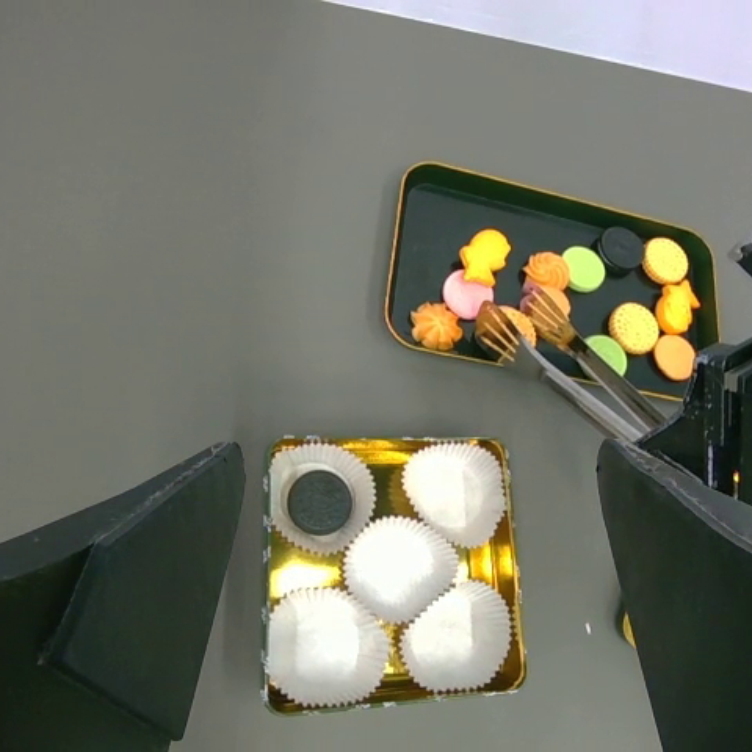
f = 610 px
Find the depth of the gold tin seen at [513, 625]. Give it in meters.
Looks like 0.422 m.

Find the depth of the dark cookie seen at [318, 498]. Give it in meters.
Looks like 0.432 m.

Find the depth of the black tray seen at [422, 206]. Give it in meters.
Looks like 0.554 m.

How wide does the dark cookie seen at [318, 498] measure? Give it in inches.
1.8 in

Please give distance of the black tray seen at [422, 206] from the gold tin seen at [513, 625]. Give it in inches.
The distance is about 14.1 in.

